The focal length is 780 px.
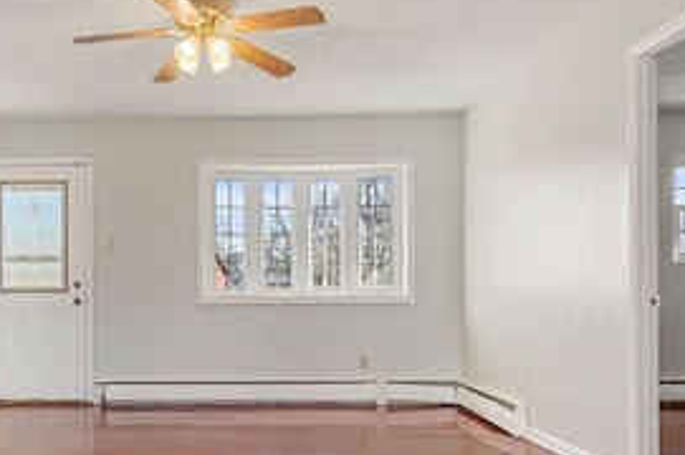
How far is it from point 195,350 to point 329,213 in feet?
5.57

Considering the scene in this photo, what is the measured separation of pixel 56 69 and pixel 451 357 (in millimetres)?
4034

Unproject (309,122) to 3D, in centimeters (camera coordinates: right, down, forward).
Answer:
(-32, -90, 688)

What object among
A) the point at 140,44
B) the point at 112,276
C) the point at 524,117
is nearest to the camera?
the point at 140,44

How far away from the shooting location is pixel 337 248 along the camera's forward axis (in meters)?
6.99

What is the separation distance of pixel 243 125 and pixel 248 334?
1.83 m

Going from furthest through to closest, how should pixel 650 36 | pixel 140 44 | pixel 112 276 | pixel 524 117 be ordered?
pixel 112 276 → pixel 524 117 → pixel 140 44 → pixel 650 36

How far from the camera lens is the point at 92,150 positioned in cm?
654

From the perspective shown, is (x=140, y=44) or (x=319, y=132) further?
(x=319, y=132)

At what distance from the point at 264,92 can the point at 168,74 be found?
1.79 meters

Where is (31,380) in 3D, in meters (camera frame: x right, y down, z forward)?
(-2.71, 1.33, 6.36)

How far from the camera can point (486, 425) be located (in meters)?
5.85

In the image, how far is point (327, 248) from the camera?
6.97m

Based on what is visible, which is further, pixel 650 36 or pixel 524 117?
pixel 524 117

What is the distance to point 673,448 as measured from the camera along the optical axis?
5.11m

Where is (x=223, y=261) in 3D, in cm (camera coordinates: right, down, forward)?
(-107, 31, 681)

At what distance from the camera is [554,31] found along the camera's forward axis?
487 cm

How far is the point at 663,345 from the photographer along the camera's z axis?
7.13 m

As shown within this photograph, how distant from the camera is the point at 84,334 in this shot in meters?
6.43

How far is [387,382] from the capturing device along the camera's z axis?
679cm

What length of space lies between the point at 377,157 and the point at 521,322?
2.11 meters

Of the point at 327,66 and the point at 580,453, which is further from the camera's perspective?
the point at 327,66

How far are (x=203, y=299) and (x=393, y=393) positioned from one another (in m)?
1.84
